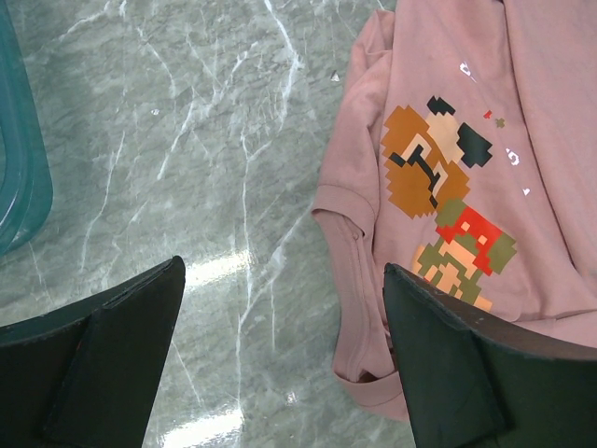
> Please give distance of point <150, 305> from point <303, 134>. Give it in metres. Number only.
0.264
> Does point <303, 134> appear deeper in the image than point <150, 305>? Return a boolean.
True
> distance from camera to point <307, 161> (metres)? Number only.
0.344
